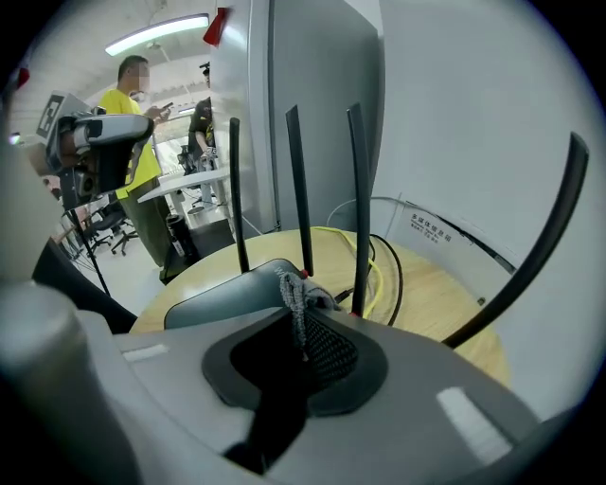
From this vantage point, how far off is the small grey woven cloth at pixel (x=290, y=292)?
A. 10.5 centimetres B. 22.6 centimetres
A.
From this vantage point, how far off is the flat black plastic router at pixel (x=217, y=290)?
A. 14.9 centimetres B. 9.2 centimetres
A.
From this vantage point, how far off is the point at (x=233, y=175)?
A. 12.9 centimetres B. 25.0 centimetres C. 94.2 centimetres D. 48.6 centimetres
A.
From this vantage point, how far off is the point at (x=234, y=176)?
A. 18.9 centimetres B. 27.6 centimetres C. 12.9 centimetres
C.
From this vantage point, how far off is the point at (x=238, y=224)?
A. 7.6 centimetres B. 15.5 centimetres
B.
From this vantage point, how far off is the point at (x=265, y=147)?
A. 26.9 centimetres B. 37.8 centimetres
A.
